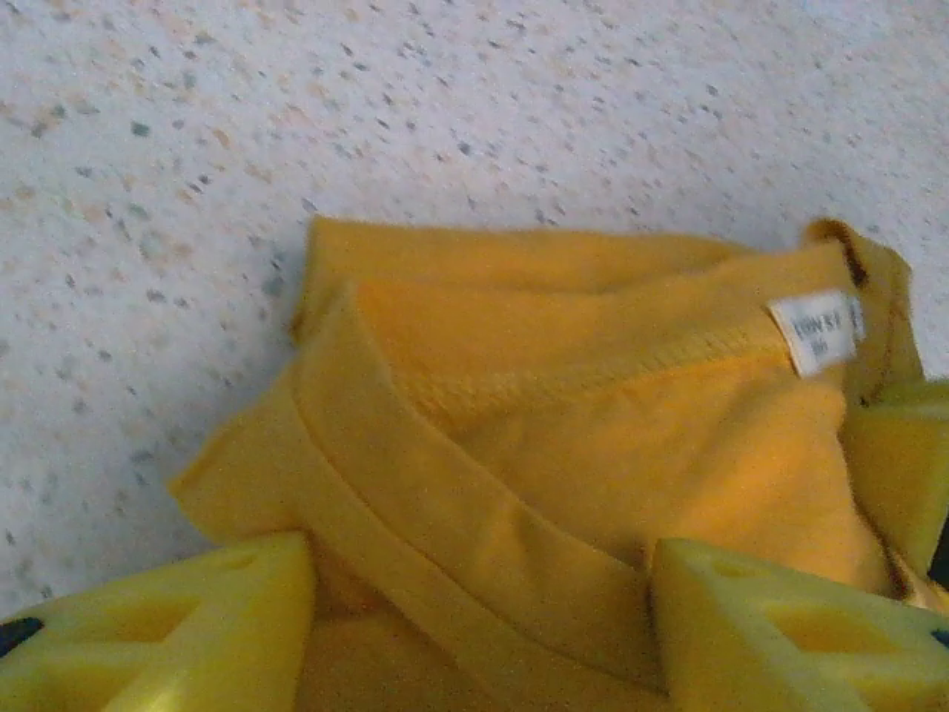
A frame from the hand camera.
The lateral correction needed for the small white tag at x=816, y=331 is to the right.
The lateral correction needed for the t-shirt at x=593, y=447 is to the right.
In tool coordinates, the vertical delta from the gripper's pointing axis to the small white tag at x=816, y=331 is 2 cm up.
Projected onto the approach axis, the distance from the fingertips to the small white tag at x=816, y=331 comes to 5 cm.
